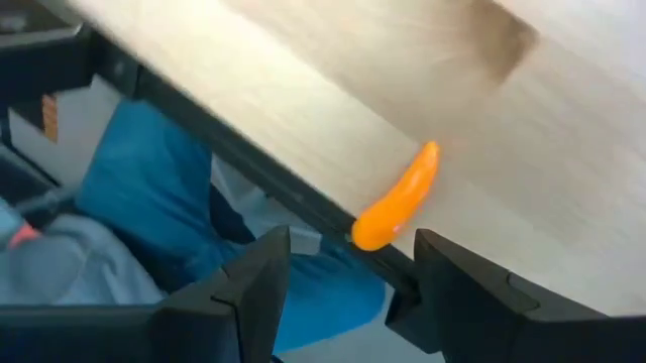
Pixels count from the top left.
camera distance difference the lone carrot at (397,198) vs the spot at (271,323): 4.4 centimeters
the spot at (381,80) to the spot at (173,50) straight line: 9.2 centimeters
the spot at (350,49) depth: 11.3 centimeters
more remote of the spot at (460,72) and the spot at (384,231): the spot at (384,231)
